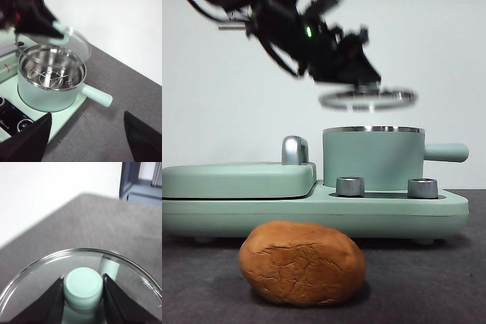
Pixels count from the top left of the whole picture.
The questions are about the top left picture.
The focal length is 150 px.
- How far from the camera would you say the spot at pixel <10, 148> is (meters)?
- It's roughly 0.075 m from the lens.
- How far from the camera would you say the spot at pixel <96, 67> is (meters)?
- It's roughly 0.633 m from the lens.
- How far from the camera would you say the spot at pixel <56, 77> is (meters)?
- It's roughly 0.418 m from the lens.
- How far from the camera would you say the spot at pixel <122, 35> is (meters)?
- It's roughly 0.658 m from the lens.
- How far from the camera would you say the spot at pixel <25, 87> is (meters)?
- It's roughly 0.332 m from the lens.
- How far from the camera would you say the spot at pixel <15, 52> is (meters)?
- It's roughly 0.400 m from the lens.
